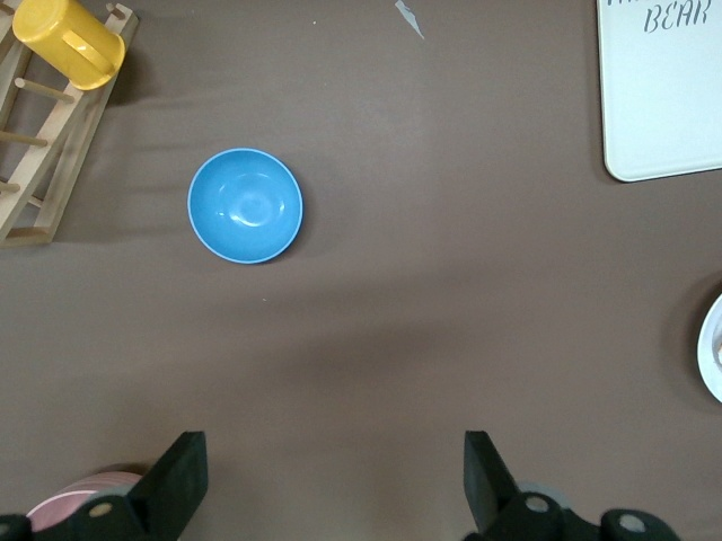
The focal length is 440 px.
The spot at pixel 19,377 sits 599 mm from the camera.
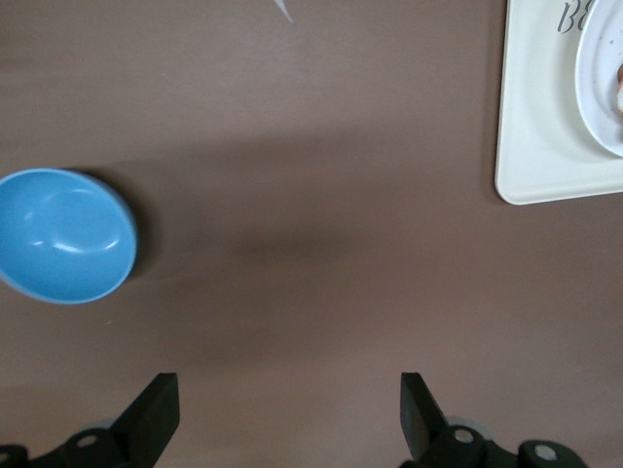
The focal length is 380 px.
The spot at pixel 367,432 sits 553 mm from the camera.
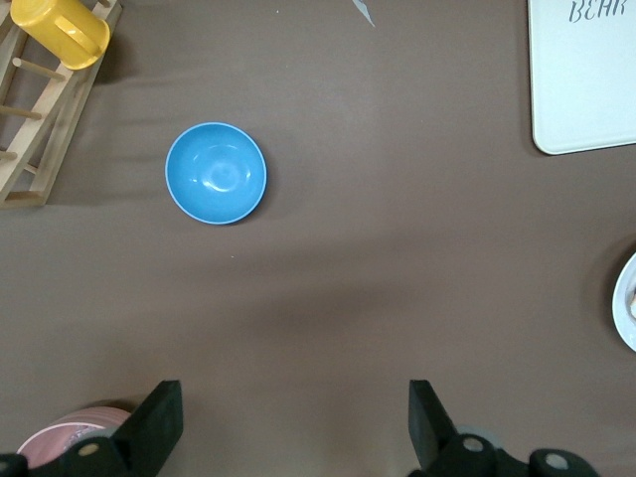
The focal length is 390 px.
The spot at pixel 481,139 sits 567 mm from the camera.
